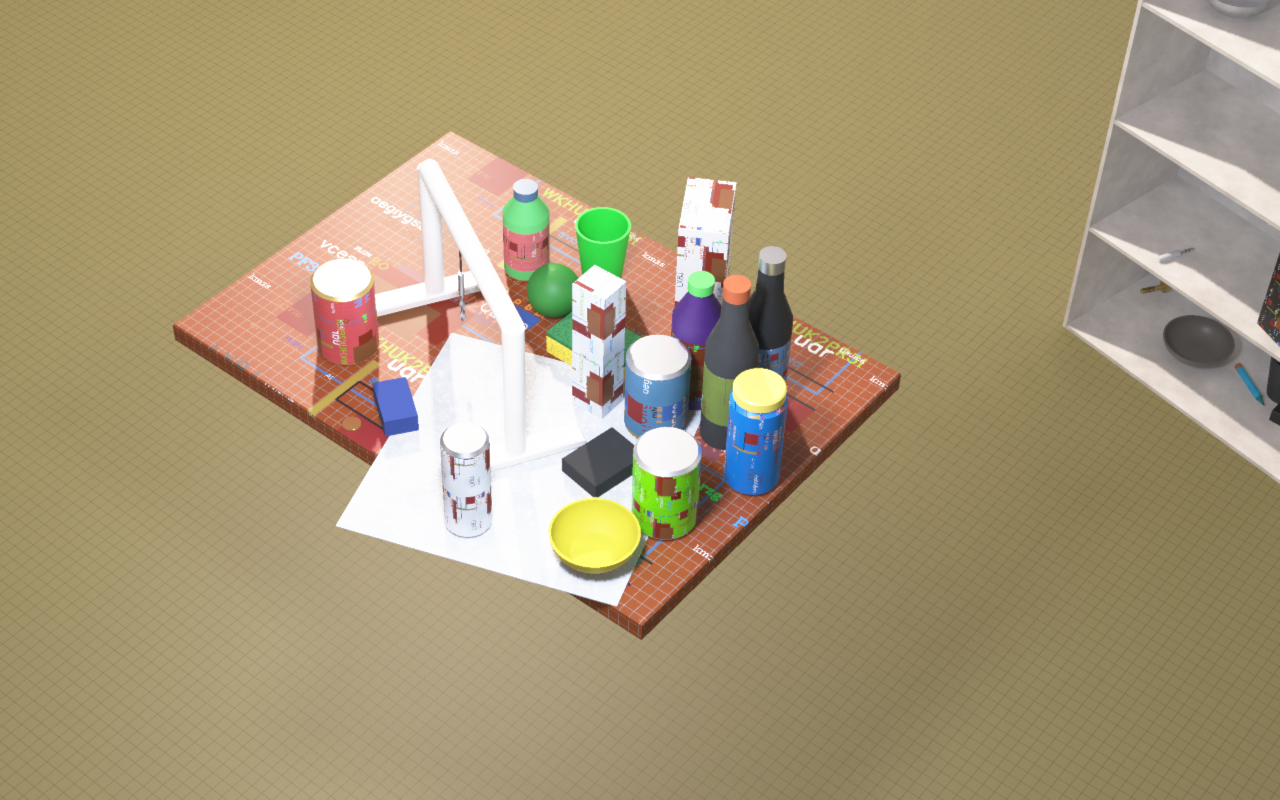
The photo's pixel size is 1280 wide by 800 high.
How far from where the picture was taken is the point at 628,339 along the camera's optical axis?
8.162ft

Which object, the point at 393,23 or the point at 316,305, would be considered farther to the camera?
the point at 393,23

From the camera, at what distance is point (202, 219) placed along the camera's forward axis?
400.0cm

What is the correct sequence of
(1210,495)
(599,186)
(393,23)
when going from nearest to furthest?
(1210,495)
(599,186)
(393,23)

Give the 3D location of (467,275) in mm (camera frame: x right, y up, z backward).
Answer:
(-214, 154, -2591)

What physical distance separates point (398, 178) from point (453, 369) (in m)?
0.370

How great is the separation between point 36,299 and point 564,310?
1.651m

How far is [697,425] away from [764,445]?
155 millimetres

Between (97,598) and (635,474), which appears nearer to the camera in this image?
(635,474)

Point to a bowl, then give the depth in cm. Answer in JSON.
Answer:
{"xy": [594, 534], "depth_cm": 230.7}

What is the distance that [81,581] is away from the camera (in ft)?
11.031

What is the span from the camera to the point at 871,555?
344.7 cm

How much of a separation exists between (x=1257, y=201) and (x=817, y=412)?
4.096 feet

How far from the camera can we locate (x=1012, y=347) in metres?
3.810

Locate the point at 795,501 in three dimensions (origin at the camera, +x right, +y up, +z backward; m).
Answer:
(0.262, -0.171, -3.527)

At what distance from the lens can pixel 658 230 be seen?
401.4 cm

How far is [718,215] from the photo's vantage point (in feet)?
7.990

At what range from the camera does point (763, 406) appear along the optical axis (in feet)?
7.409
